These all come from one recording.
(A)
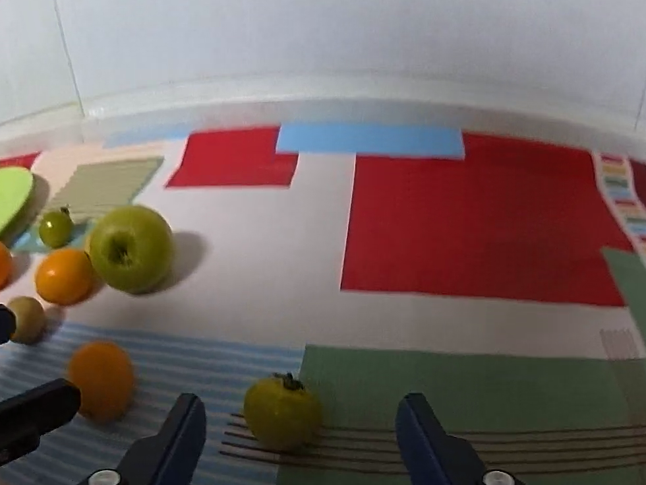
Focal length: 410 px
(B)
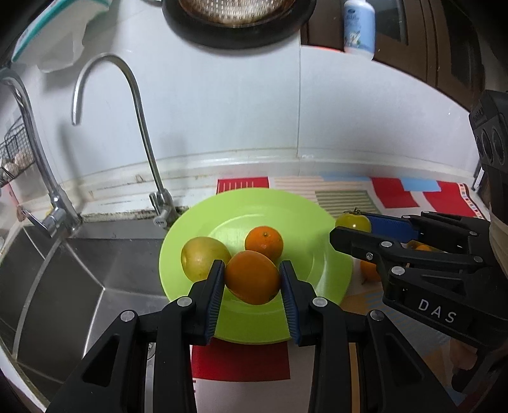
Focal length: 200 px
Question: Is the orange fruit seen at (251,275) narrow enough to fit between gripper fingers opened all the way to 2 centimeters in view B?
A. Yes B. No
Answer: B

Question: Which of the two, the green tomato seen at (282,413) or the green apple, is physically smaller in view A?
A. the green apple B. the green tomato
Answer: B

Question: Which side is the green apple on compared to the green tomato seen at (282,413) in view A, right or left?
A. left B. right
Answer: A

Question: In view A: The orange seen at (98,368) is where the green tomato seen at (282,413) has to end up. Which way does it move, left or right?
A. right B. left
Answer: B

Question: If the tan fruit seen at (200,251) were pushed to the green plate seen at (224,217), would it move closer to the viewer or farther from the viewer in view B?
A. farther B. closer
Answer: A

